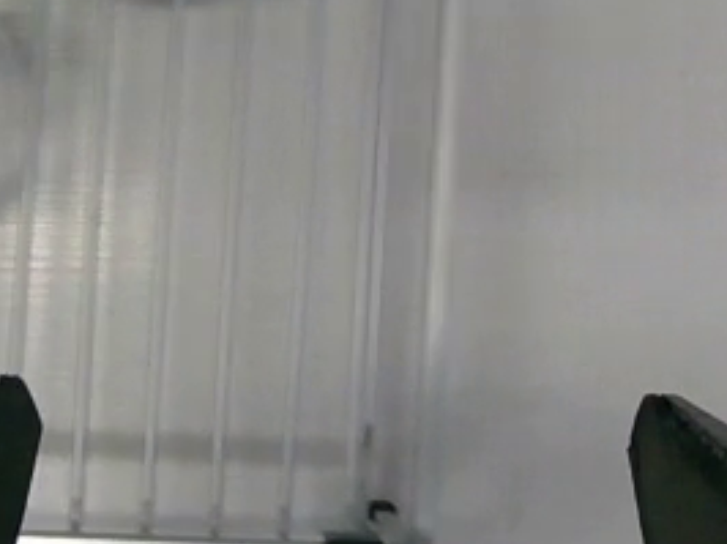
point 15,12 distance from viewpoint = 41 cm
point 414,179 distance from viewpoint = 43 cm
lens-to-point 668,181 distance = 45 cm
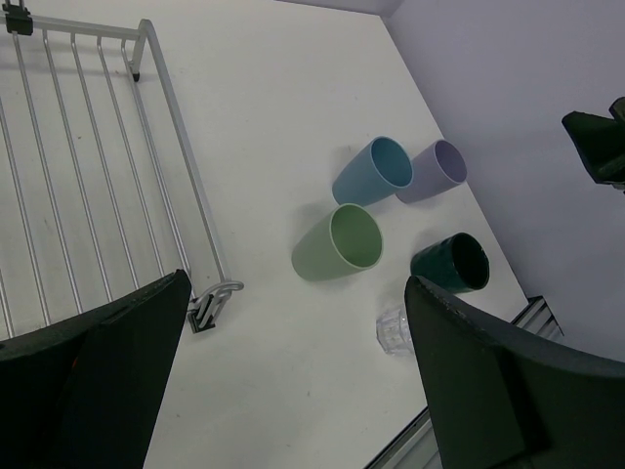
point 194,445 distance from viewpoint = 36 cm
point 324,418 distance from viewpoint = 45 cm
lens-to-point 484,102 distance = 77 cm
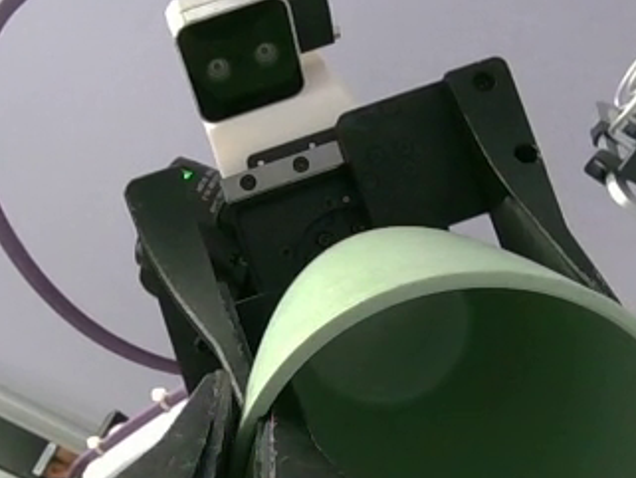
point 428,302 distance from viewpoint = 21 cm
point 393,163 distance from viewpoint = 28 cm
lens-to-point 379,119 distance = 28 cm
